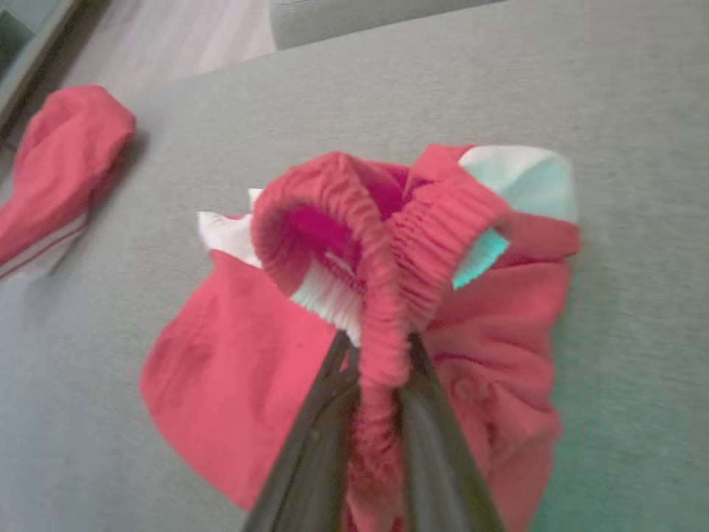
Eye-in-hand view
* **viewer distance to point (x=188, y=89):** 45 cm
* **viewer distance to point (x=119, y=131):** 38 cm
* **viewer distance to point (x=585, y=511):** 12 cm
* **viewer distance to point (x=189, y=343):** 21 cm
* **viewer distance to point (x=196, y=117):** 40 cm
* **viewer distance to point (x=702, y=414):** 12 cm
